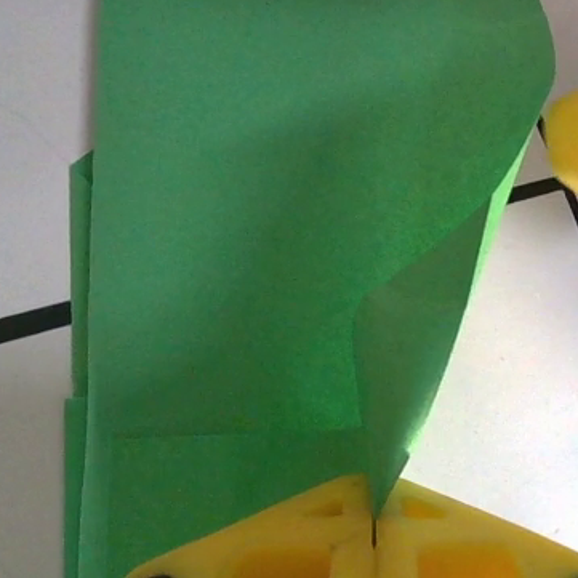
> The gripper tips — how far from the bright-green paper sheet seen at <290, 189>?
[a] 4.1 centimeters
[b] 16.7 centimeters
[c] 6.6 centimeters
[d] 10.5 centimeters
[c] 6.6 centimeters
